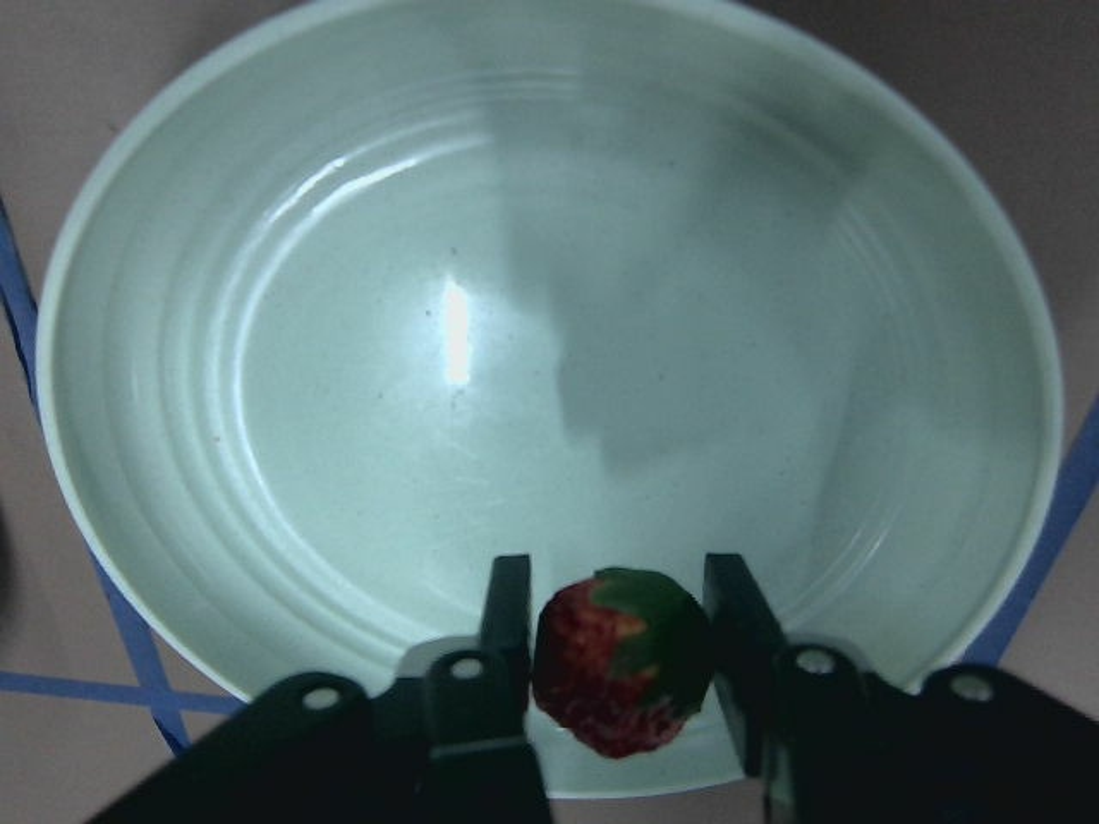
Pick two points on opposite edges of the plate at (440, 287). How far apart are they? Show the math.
Physical size ≈ 17.9 cm
Edge pixels: (39, 356), (1049, 332)
Apparent size = sqrt((1049 - 39)^2 + (356 - 332)^2) = 1010 px
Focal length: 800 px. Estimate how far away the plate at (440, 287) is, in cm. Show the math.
Distance = focal length * physical size / apparent size = 800 * 17.9 / 1010 = 14.2 cm
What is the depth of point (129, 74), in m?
0.146
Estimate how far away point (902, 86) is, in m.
0.138
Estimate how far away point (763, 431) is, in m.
0.170
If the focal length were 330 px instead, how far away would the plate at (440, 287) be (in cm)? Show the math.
Distance = focal length * physical size / apparent size = 330 * 17.9 / 1010 = 5.8 cm
